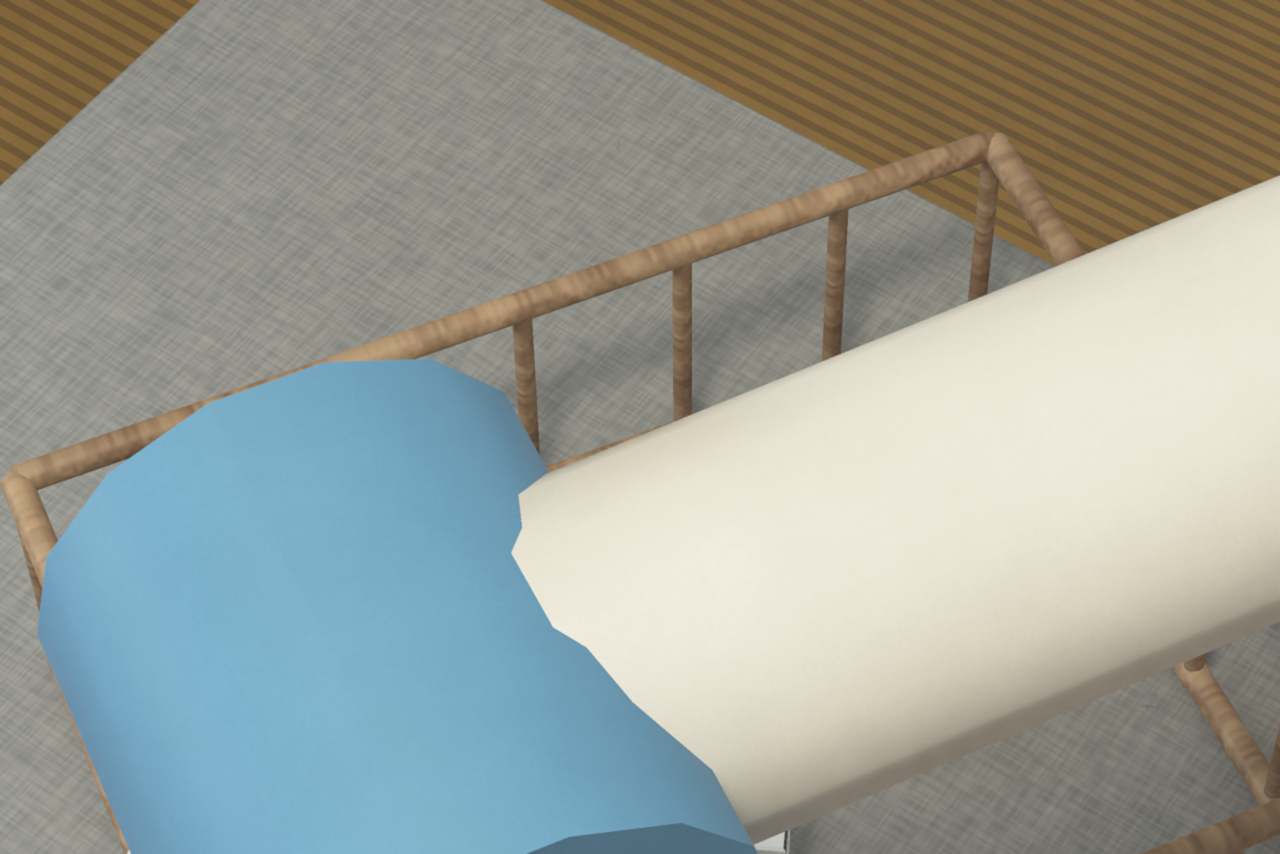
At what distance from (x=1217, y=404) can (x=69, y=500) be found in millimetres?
597

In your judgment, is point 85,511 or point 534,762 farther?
point 85,511

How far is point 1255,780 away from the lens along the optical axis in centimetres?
102.9

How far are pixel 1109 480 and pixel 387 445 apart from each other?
0.116 m

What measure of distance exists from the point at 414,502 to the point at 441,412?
24 mm

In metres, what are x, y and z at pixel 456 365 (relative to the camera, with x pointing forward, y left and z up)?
(1.136, 0.059, 0.020)

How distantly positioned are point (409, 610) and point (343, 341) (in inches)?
23.38

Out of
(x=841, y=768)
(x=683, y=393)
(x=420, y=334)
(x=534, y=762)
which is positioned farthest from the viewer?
(x=683, y=393)

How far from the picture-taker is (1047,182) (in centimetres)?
234.1

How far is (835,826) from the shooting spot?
1032 millimetres

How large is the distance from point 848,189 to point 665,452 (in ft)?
1.562

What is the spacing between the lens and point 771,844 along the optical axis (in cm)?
93.4

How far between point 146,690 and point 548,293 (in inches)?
18.48

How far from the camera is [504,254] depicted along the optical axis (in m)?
1.163

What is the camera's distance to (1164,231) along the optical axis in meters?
0.599

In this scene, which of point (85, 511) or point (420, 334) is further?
point (420, 334)

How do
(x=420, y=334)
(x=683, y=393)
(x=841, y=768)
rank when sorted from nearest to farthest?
(x=841, y=768) < (x=420, y=334) < (x=683, y=393)

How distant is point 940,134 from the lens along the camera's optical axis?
93.22 inches

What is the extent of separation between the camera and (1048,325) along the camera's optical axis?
583 mm

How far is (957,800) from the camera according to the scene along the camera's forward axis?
103.7cm

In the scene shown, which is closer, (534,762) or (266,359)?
(534,762)

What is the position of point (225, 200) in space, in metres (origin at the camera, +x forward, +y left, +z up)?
(1.179, 0.137, 0.075)

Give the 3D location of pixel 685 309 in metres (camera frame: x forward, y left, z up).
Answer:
(1.058, -0.014, 0.035)
